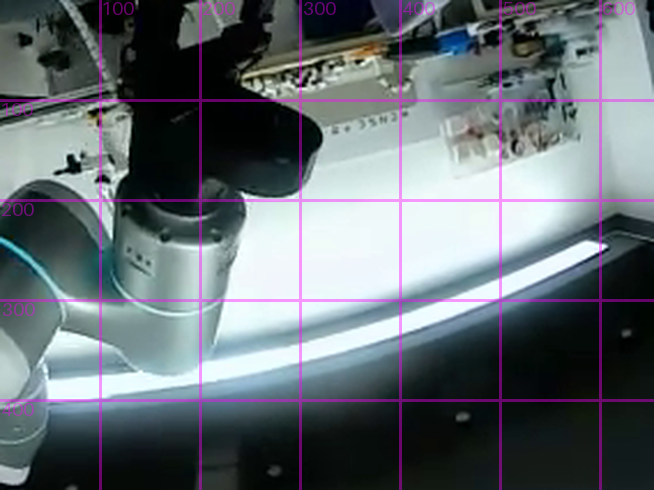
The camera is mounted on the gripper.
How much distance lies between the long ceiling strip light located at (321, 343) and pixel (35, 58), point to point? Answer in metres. 2.68 m
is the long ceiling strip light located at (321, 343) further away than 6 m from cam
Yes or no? no
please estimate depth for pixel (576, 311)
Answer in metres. 3.43 m
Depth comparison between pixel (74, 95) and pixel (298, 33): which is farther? pixel (298, 33)
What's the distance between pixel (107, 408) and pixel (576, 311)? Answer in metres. 3.39 m
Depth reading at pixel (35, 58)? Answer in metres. 2.68 m
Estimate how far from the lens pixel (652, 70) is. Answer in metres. 2.76 m
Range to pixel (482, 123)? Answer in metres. 3.22 m
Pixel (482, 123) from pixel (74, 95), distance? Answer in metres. 2.61 m
